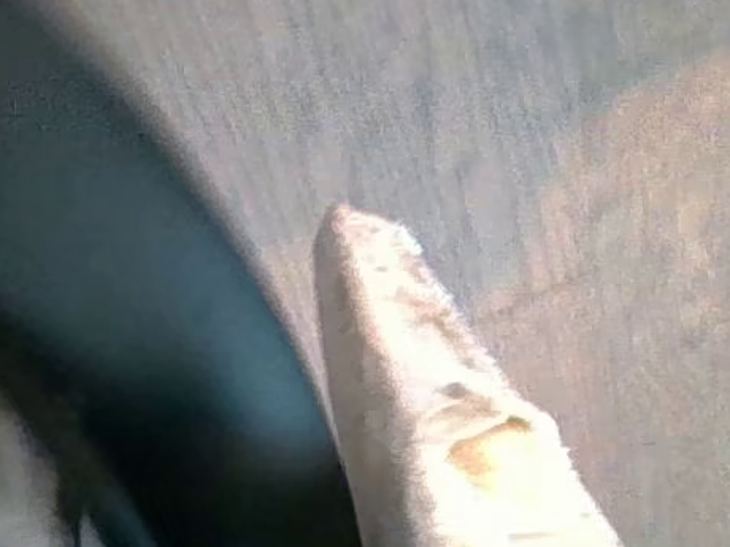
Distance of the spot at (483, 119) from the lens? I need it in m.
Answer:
0.505 metres
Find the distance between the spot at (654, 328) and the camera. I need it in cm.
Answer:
57.6 centimetres
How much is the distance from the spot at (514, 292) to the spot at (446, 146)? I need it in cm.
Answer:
8.9 centimetres
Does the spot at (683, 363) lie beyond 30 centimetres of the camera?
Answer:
yes
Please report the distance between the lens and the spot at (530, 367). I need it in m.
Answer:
0.564 metres
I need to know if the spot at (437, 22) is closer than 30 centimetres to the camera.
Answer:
no
